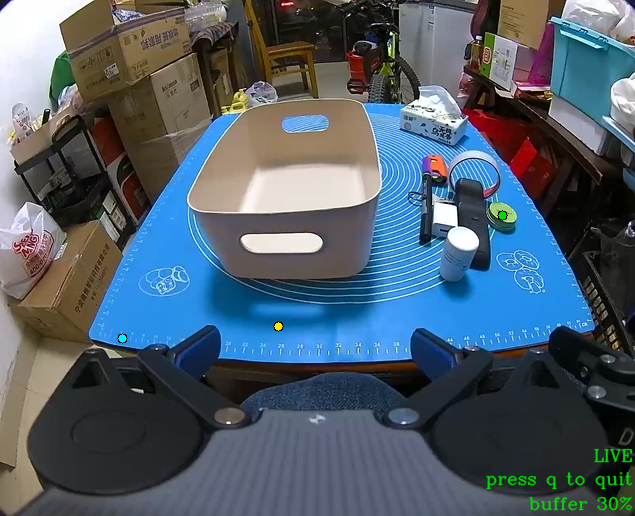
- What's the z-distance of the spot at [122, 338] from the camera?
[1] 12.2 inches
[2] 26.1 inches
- 1
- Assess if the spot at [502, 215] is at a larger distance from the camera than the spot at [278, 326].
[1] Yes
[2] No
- 1
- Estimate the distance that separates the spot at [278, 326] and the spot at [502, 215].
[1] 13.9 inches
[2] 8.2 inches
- 1
